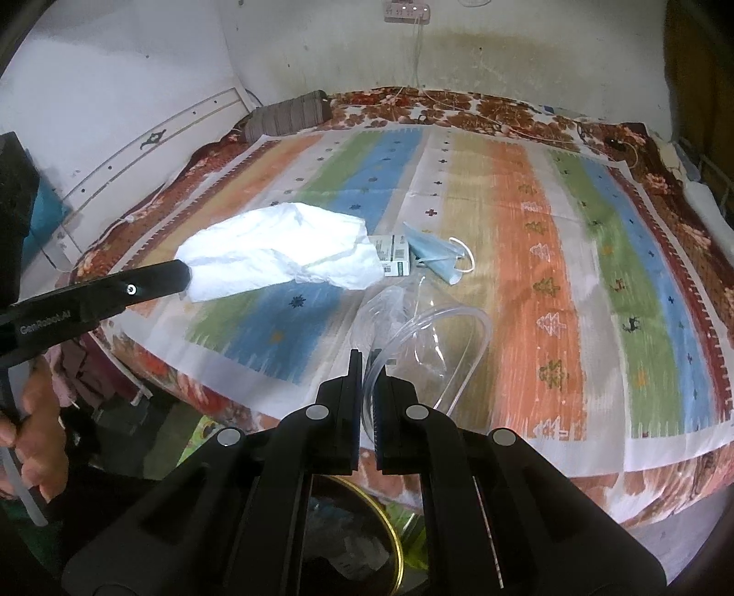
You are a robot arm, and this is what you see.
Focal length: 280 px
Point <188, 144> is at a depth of 0.972 meters.
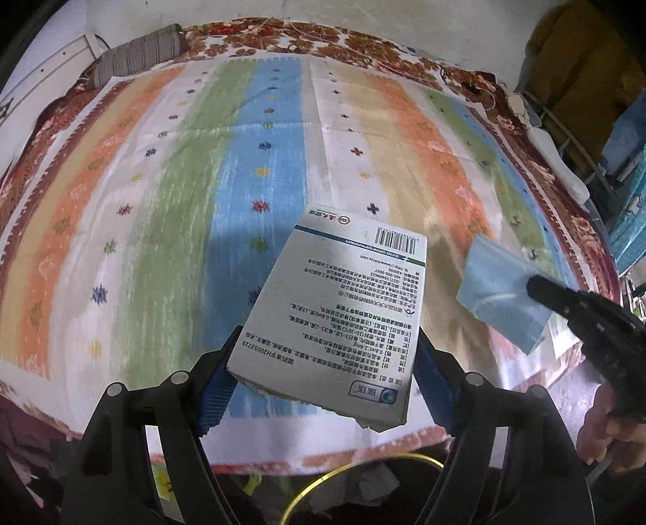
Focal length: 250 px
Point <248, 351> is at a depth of 0.086 meters.
